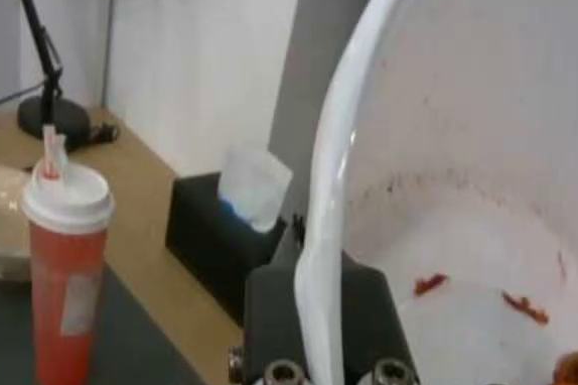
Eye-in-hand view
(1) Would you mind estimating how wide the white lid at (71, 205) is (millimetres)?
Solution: 87
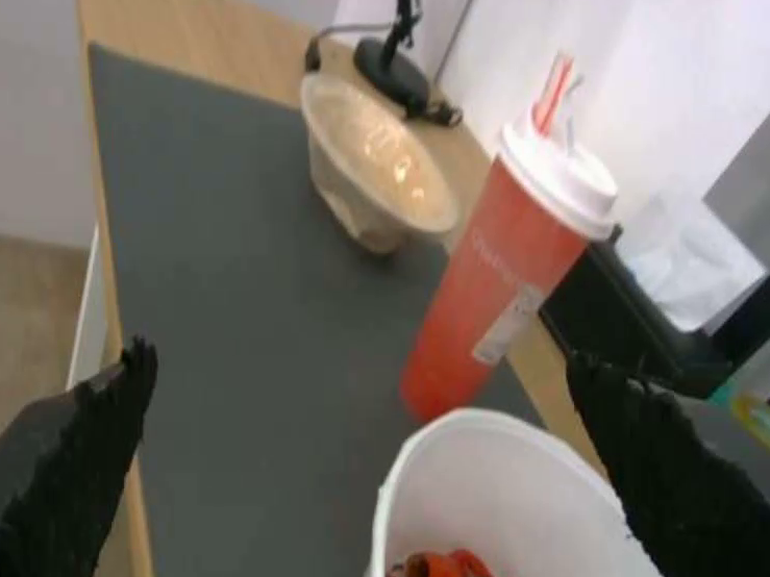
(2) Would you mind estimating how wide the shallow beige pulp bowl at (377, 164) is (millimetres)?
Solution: 130
